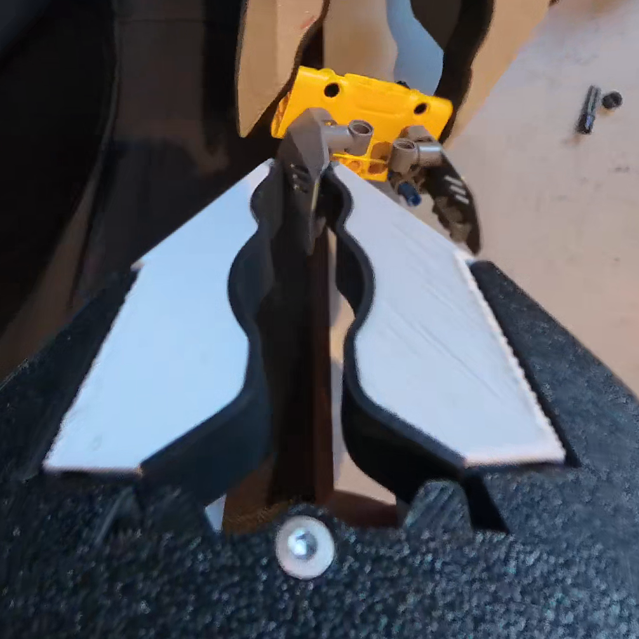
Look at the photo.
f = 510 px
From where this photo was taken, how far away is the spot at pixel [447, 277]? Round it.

0.09m

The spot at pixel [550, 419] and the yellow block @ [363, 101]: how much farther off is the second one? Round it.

0.07m

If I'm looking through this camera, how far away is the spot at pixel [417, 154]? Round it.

0.15m

